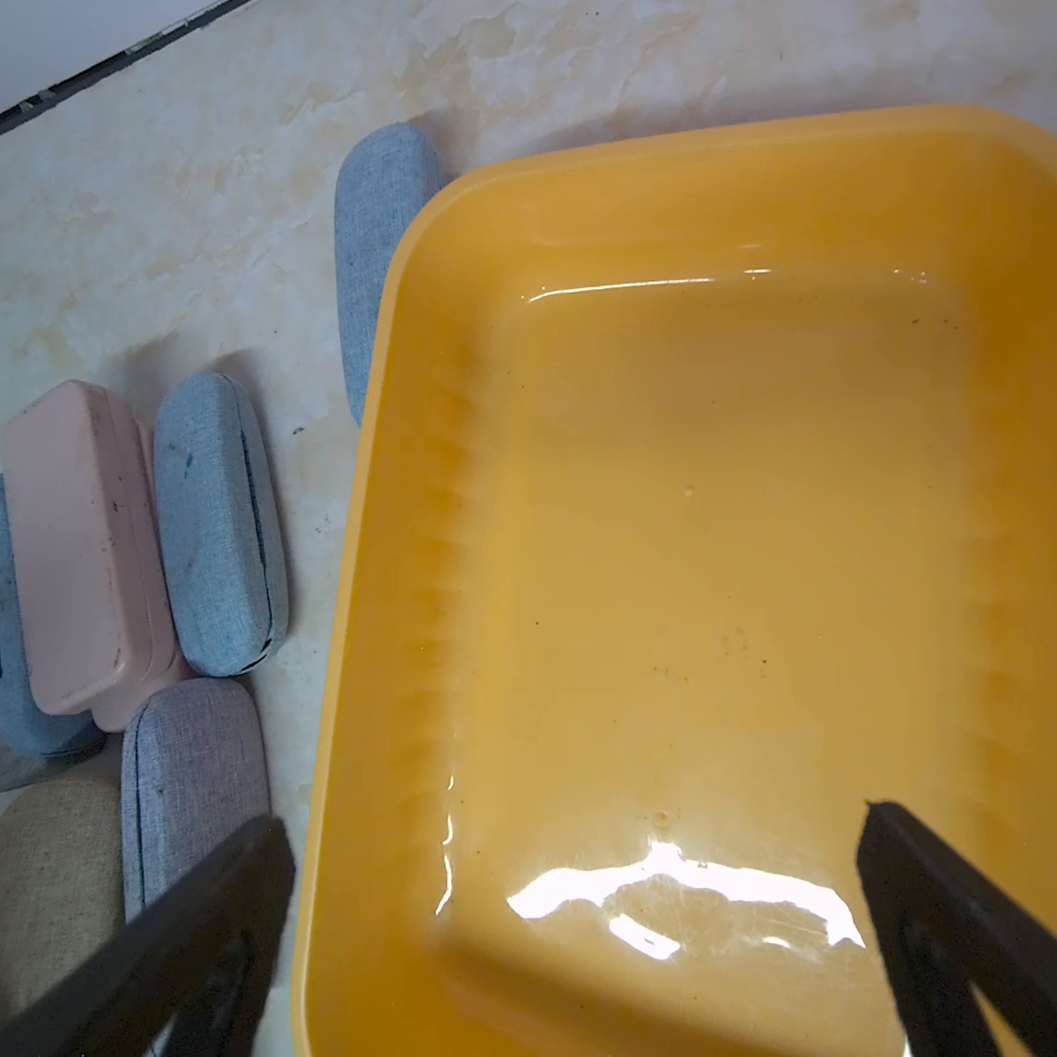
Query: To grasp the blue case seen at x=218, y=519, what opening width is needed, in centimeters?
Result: 6.3 cm.
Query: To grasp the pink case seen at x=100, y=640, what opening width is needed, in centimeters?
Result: 8.0 cm.
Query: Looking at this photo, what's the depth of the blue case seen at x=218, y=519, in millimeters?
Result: 313 mm.
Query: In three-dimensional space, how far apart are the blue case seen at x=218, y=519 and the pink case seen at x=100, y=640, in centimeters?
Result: 7.8 cm.
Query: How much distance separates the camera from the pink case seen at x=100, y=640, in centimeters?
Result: 29.9 cm.
